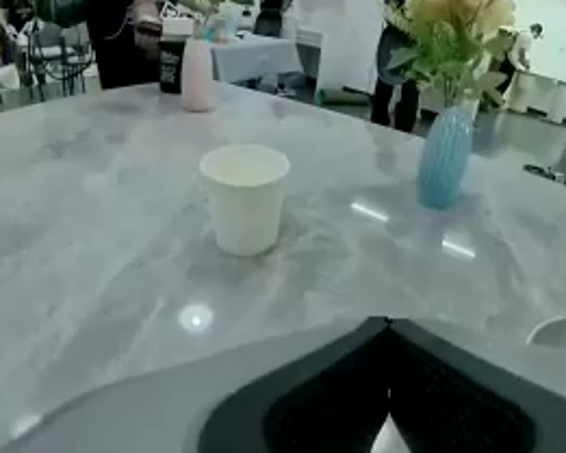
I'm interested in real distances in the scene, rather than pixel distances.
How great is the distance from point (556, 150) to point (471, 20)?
12.355ft

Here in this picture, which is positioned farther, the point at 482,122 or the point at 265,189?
the point at 482,122

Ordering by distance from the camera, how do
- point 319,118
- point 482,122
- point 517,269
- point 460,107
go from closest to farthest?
point 517,269
point 460,107
point 319,118
point 482,122

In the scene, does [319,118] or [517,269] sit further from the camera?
[319,118]

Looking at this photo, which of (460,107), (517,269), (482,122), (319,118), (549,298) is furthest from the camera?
(482,122)

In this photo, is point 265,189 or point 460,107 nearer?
point 265,189

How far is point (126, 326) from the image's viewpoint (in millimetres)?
228

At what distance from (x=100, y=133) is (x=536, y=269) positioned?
0.596m

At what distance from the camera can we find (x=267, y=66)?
159.0cm

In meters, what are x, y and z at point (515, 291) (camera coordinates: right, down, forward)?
(0.197, 0.067, 0.243)

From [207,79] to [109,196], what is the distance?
0.316 meters

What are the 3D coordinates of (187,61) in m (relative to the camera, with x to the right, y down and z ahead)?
(-0.180, -0.277, 0.545)

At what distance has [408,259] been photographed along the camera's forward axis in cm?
28.7

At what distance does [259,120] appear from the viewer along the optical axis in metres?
0.575

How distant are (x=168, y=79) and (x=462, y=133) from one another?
1.963ft

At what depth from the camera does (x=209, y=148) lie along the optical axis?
0.464 meters

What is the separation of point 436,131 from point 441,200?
0.273ft

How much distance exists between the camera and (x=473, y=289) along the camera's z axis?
25.0cm

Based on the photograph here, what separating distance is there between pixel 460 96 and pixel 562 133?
15.969ft

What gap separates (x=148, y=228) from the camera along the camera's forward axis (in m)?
0.314

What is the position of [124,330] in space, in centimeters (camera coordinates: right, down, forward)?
(-10.7, 7.0, 22.5)

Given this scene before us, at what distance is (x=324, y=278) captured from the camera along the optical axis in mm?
270

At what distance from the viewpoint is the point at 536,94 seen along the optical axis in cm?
366.3
